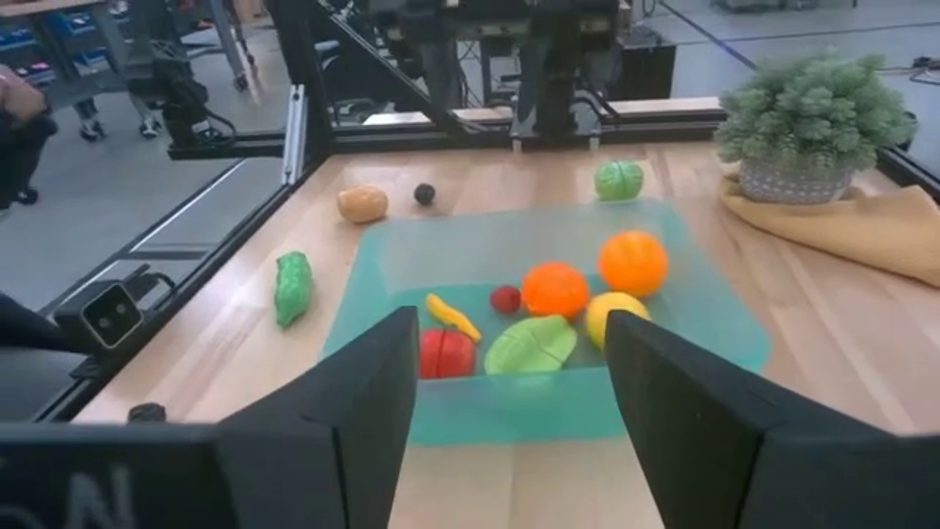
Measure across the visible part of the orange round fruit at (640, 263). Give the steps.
Real size ≈ 5.1 cm
Endpoints: (599, 263), (667, 263)
Size in pixels = 667 - 599 = 68 px
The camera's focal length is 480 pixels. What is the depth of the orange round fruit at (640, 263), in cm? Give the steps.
Depth = focal length × real size / size in pixels = 480 × 5.1 / 68 = 36.0 cm
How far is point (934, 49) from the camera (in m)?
3.139
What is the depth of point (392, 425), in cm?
8.1
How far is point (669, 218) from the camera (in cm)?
38.2
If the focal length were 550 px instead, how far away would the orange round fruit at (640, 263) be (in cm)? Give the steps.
Depth = focal length × real size / size in pixels = 550 × 5.1 / 68 = 41.2 cm
